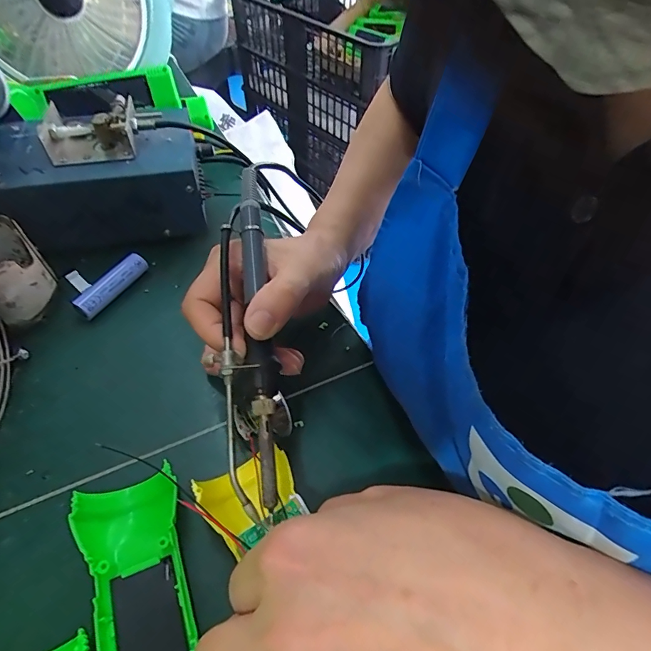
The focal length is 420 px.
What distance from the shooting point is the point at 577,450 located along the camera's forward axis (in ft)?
0.45

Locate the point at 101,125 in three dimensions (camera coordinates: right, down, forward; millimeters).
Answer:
(-183, -164, 345)

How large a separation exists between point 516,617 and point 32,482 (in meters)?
0.26

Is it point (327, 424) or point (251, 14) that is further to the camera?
point (251, 14)

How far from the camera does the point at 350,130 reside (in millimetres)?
1129

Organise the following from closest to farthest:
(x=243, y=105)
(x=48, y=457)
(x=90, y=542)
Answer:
(x=90, y=542)
(x=48, y=457)
(x=243, y=105)

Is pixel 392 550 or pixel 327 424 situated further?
pixel 327 424

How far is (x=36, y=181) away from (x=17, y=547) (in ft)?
0.82

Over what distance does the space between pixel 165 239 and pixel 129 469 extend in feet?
0.67

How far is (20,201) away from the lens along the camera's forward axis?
31.3cm

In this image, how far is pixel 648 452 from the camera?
0.13 metres

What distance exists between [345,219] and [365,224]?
0.02 meters

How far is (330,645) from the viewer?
0.12m

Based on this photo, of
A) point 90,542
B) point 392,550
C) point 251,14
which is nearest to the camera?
point 392,550

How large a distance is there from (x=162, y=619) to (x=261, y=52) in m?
1.41

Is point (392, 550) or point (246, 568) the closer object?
point (392, 550)

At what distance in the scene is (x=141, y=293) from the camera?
1.143 feet

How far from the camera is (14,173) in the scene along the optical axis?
0.33m

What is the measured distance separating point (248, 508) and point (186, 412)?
0.11 meters

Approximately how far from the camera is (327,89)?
112.2 cm

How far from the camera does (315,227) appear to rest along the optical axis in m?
0.30

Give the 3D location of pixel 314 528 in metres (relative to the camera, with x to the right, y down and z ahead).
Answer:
(-0.004, 0.070, 0.146)

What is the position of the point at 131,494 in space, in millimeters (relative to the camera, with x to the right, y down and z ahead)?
(-111, 97, 240)
